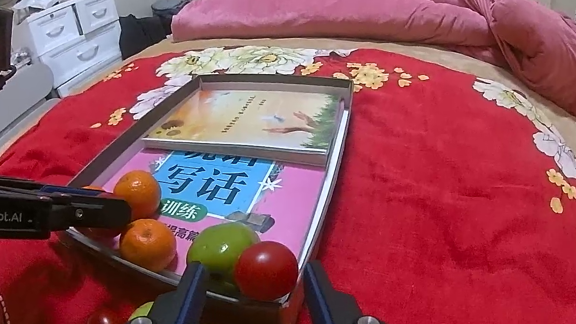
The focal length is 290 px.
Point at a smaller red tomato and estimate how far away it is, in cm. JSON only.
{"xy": [266, 267], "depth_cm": 12.5}
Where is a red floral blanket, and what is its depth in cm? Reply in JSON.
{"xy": [466, 222], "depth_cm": 17.7}
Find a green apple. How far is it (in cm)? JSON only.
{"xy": [219, 245], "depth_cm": 14.9}
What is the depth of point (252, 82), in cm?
38.3
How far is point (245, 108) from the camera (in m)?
0.340
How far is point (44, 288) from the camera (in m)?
0.185
